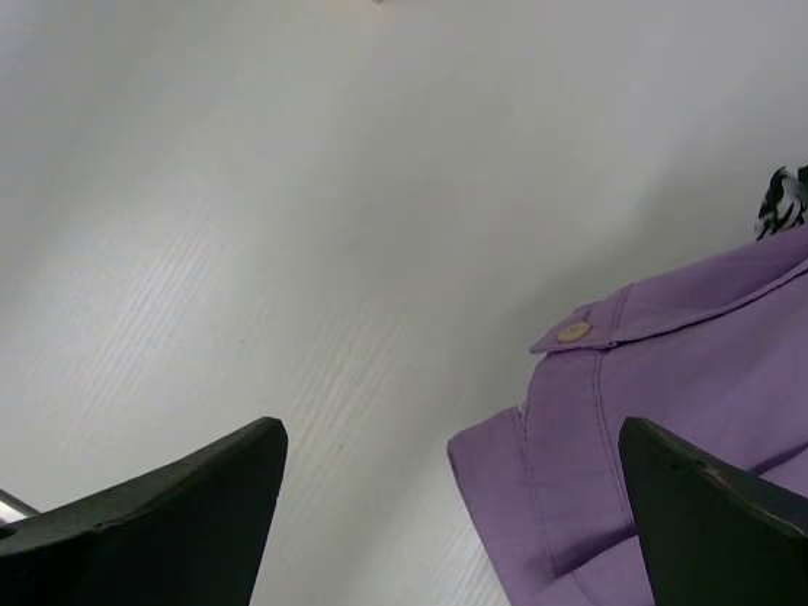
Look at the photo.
<question>how much do we shift the wrist sideways to center the fingers on the purple cloth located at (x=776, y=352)</question>
<answer>Right by 10.8 cm.</answer>
<question>How far in front of the end effector tip, along its axis, is the purple cloth?</question>
<answer>4.1 cm.</answer>
